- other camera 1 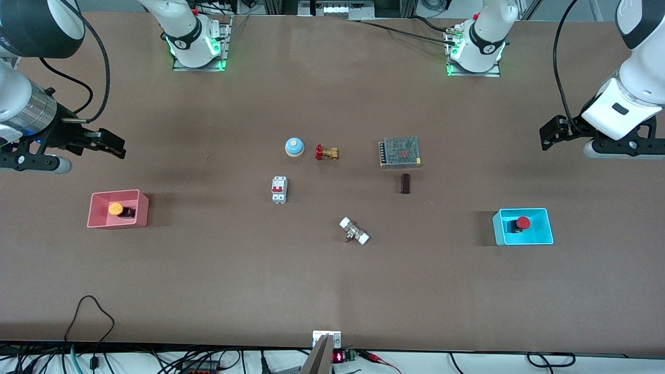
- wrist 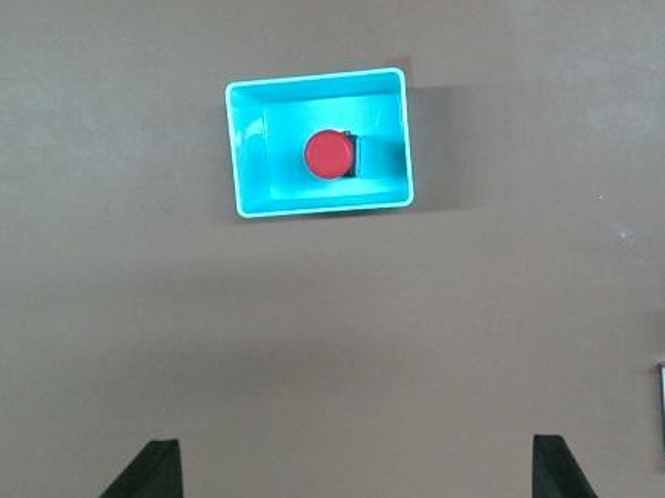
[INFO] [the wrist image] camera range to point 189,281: 58.6 centimetres
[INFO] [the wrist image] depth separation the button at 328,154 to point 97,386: 15.3 centimetres
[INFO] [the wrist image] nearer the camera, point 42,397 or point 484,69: Point 484,69
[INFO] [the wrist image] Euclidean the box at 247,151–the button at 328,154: 8.3 centimetres
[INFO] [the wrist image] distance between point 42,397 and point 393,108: 45.0 centimetres
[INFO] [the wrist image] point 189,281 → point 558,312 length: 34.6 centimetres
